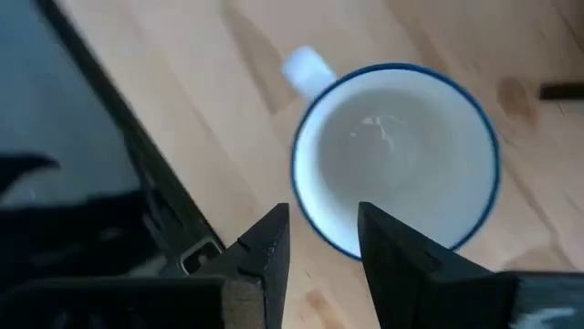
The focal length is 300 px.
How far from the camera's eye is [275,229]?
0.080 m

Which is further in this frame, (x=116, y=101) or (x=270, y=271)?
(x=116, y=101)

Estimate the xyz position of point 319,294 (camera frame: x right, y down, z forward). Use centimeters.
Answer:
(1.9, 11.1, 25.0)

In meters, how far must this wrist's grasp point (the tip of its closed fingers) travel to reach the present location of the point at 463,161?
0.067

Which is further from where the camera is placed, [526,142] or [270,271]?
[526,142]

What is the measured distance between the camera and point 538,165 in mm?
204

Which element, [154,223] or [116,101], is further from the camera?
[116,101]

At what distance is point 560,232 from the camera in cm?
20.7

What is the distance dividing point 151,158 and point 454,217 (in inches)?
9.46

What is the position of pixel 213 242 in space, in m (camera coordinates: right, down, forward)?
(-0.071, 0.066, 0.249)

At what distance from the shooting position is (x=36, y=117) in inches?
10.96

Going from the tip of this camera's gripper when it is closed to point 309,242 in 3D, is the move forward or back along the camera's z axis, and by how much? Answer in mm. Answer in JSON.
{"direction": "forward", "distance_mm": 136}

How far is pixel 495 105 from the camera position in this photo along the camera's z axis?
20.3 cm

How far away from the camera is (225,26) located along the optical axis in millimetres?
231

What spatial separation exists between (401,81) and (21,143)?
35.3 centimetres

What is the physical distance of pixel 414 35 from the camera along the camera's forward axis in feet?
0.677

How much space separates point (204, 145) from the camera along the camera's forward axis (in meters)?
0.250

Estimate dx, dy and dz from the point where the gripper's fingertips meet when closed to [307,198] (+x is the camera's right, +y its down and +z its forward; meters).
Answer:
(-0.006, -0.003, 0.021)

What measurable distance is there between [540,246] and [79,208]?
0.395 meters

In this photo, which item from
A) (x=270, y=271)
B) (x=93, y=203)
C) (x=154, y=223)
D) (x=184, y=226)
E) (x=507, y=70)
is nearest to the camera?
(x=270, y=271)

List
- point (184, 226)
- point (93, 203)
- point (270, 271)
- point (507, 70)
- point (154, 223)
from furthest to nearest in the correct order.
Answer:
point (93, 203), point (184, 226), point (154, 223), point (507, 70), point (270, 271)

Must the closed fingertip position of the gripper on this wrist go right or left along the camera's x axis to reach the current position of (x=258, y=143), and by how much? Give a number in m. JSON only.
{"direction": "left", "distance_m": 0.042}

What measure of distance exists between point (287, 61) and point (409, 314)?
19.6 centimetres

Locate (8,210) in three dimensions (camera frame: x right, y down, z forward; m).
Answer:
(-0.295, 0.047, 0.299)

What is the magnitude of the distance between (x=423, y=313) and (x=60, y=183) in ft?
1.121

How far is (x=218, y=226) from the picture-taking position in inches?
10.18

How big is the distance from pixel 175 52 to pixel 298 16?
0.106m
